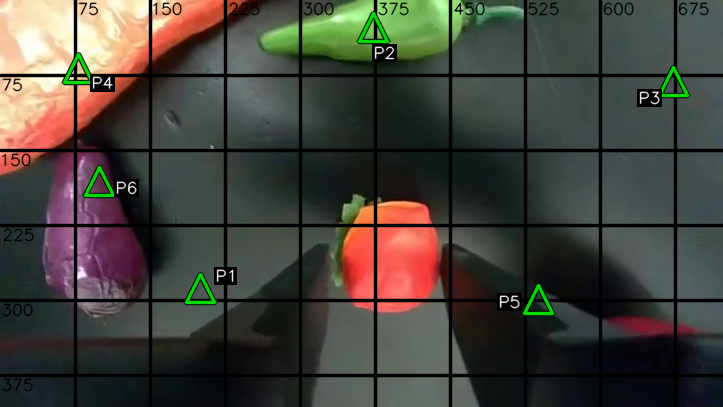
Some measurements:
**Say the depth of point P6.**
0.117 metres

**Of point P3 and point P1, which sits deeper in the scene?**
point P1

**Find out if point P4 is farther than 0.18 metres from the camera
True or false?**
false

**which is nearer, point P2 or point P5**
point P5

